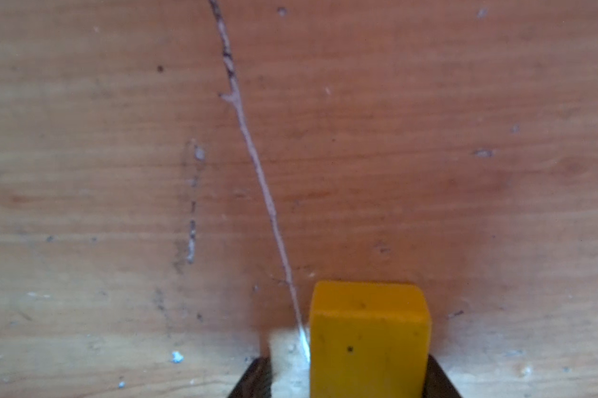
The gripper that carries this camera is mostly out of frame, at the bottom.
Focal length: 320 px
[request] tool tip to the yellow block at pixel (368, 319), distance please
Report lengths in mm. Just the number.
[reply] 31
